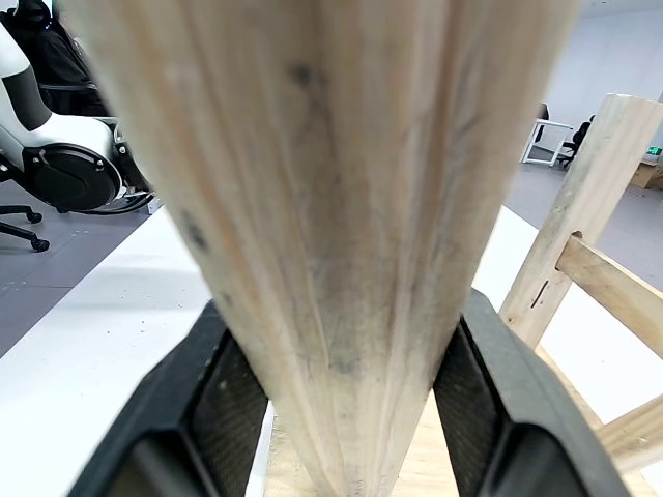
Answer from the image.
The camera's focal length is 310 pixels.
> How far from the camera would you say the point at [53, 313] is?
29.3cm
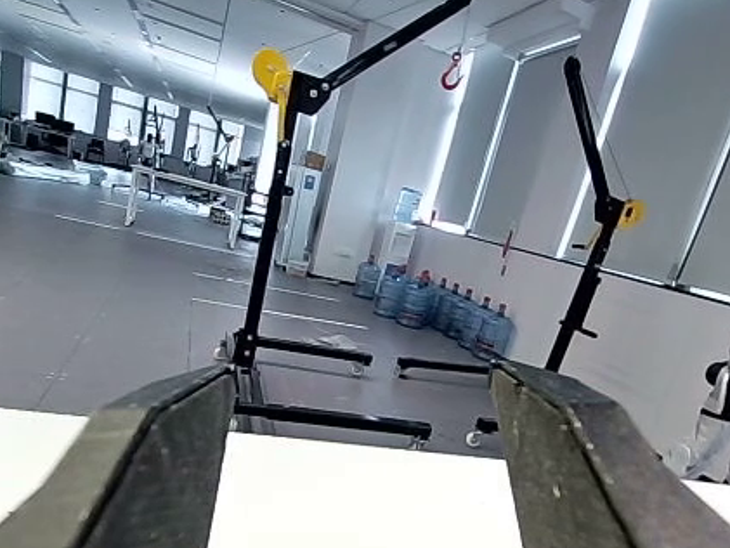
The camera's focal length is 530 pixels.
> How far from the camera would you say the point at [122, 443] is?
6.3cm
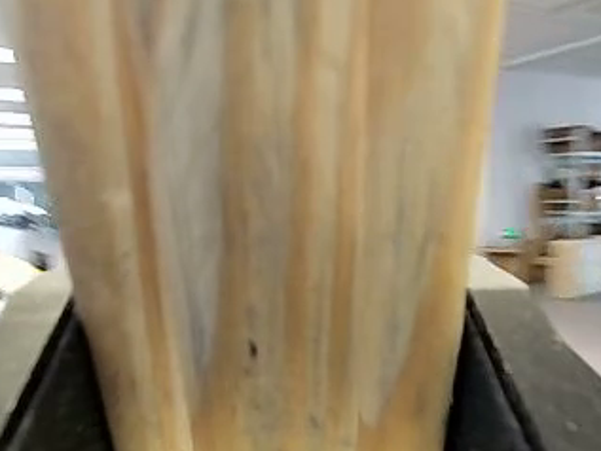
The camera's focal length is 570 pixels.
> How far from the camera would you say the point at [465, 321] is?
7.2cm
